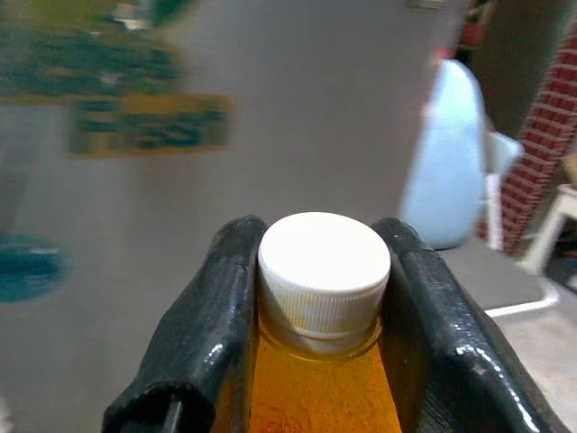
Where in the image can you see a white cap? If something is missing from the image, reply none.
Answer: (323, 261)
Camera-to-spot at (387, 308) range in inches? Tell me briefly.
Answer: Close to 3.0 inches.
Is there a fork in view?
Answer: no
From the spot at (32, 194), how far is the spot at (495, 272) in inches? Answer in a sentence.
Answer: That's roughly 37.1 inches.
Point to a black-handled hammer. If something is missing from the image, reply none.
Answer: none
